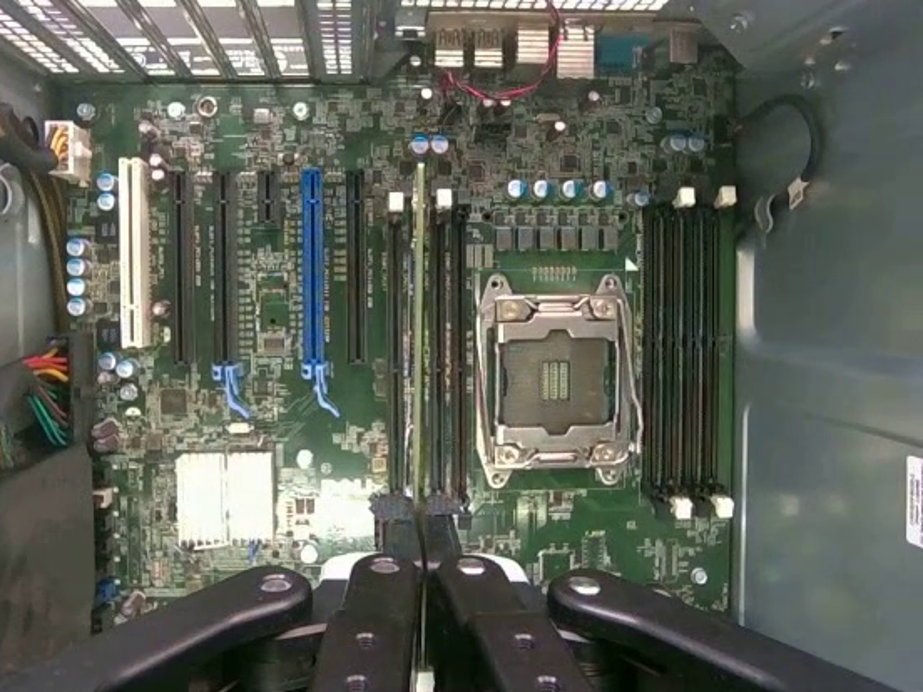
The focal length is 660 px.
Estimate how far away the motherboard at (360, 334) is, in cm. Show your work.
Actual span ~ 30.6 cm
Edge pixels: (96, 339), (731, 329)
Span in the image = sqrt((731 - 96)**2 + (339 - 329)**2) = 635 px
Distance = focal length * actual span / span in the image = 660 * 30.6 / 635 = 31.8 cm
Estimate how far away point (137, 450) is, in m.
0.31
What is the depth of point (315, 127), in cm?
31.2
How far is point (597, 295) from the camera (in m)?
0.32
